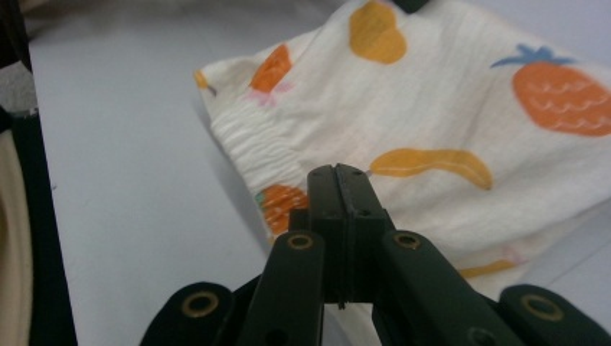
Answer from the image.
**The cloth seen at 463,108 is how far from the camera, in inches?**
About 4in

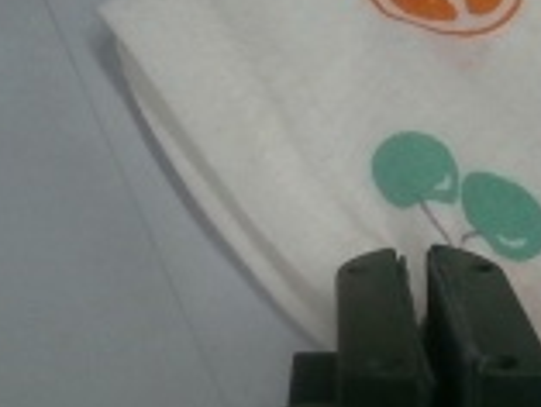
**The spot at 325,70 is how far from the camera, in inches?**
About 5in

